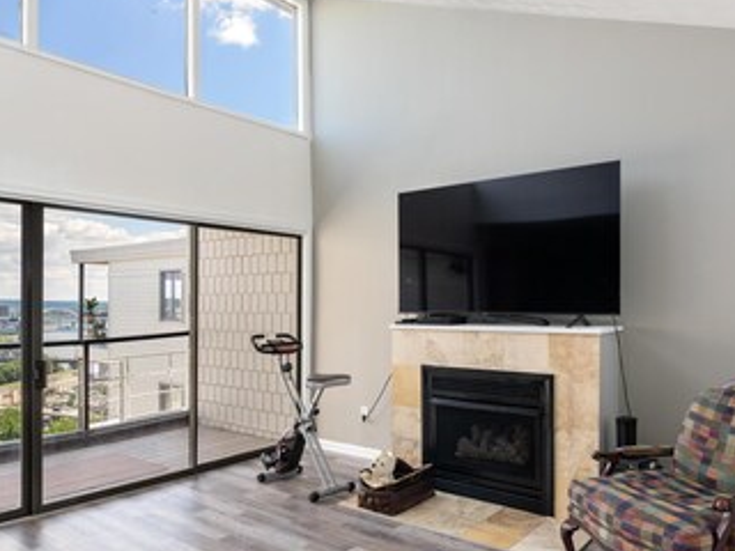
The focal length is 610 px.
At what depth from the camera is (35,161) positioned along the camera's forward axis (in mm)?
3791

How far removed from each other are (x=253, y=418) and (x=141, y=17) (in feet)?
11.4

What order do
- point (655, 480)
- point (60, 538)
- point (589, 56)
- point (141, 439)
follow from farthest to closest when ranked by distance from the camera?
point (141, 439)
point (589, 56)
point (60, 538)
point (655, 480)

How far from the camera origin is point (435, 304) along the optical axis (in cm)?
437

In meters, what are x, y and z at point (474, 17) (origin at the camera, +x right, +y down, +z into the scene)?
(0.78, -1.87, 4.59)

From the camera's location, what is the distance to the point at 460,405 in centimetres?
413

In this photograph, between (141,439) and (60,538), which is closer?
(60,538)

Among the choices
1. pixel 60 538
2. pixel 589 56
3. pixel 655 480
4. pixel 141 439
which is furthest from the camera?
pixel 141 439

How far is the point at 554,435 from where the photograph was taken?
12.1 feet

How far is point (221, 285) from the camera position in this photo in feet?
19.4

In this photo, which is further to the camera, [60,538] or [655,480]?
[60,538]

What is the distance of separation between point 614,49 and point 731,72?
27.7 inches

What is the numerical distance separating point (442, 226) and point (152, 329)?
2.54 m

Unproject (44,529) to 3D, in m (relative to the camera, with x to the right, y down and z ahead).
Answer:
(-1.91, 1.50, 3.52)

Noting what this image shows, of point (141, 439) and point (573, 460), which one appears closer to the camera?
point (573, 460)

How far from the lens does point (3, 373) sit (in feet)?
12.7

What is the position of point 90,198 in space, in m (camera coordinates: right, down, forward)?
(-1.80, -0.49, 4.01)

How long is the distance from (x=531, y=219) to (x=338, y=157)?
6.95 feet

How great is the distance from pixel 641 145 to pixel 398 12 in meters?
2.33

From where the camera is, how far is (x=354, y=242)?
5254 mm

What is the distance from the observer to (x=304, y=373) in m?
5.43

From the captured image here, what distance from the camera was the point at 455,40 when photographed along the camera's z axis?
469 centimetres

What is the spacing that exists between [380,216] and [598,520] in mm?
3037
